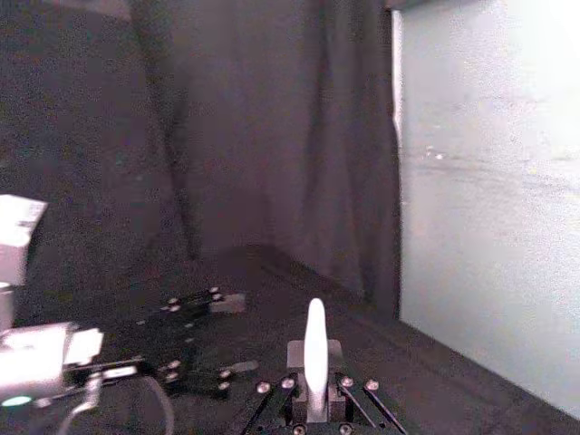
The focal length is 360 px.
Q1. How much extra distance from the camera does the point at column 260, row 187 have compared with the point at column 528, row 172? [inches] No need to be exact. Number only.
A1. 8

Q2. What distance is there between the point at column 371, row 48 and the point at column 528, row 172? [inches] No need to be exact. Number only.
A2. 15

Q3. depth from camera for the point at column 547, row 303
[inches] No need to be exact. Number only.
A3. 24

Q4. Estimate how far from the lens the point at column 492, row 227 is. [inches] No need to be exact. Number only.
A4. 26

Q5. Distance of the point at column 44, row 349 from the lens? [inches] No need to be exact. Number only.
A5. 11

